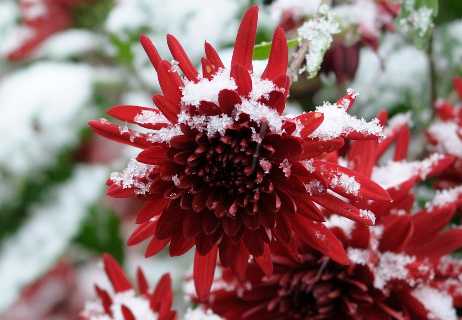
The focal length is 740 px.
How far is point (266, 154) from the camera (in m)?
0.171
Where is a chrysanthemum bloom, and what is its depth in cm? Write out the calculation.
Position in the image: (235, 161)
Edge pixels: (90, 122), (388, 198)
Apparent size = sqrt((388 - 90)^2 + (198 - 122)^2) = 308 px
Real size ≈ 7.1 cm
Distance = focal length * real size / apparent size = 740 * 7.1 / 308 = 17.1 cm
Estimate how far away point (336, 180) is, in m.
0.169
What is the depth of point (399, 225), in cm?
19.1
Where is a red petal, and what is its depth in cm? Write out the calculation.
Position in the image: (245, 39)
Edge pixels: (240, 64), (252, 6)
Apparent size = sqrt((252 - 240)^2 + (64 - 6)^2) = 59 px
Real size ≈ 1.4 cm
Distance = focal length * real size / apparent size = 740 * 1.4 / 59 = 17.6 cm
